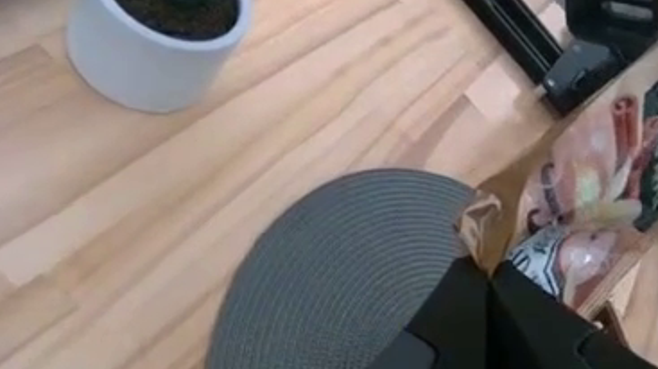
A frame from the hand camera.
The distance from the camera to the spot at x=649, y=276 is 60.5cm.
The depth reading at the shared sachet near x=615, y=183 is 11.0cm.
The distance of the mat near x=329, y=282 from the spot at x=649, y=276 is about 41.2cm.
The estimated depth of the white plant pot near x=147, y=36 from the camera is 34.4cm.
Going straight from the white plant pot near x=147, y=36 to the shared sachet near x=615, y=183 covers 29.3cm.
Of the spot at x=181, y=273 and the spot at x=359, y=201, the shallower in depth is the spot at x=181, y=273.
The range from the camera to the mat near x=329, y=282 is 41.0cm.
